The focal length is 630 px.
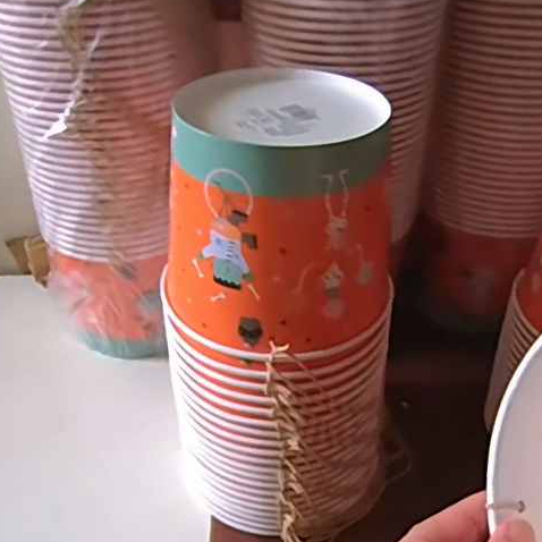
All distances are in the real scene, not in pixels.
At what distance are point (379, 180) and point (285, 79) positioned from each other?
0.357 feet

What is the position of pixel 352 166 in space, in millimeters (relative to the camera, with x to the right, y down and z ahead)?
(45, -58, 349)

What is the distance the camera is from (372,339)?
0.434m

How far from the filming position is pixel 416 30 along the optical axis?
47.7cm

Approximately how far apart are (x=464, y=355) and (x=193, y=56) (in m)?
0.412

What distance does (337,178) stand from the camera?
34.5 centimetres

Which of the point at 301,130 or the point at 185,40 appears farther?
the point at 185,40

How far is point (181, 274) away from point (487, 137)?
318 millimetres

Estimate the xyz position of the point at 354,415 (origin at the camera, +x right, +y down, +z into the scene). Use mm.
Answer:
(58, 100, 439)

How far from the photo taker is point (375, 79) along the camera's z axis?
0.482 m

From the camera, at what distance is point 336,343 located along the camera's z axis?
1.314ft

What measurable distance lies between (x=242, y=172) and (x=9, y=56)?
0.275 meters

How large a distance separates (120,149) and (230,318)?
0.203 meters

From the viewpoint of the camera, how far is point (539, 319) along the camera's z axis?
477 millimetres

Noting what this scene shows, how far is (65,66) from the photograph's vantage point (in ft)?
1.582

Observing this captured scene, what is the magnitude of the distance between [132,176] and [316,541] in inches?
12.85

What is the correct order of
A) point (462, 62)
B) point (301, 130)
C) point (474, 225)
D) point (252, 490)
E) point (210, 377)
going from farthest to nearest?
point (474, 225)
point (462, 62)
point (252, 490)
point (210, 377)
point (301, 130)

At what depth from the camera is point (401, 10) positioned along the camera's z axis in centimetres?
45.9

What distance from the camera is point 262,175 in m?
0.337

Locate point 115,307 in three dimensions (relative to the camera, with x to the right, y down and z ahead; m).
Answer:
(-0.151, 0.036, 0.619)

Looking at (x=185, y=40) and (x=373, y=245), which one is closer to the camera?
(x=373, y=245)

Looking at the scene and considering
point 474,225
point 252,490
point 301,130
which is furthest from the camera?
point 474,225

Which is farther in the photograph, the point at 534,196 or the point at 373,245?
the point at 534,196
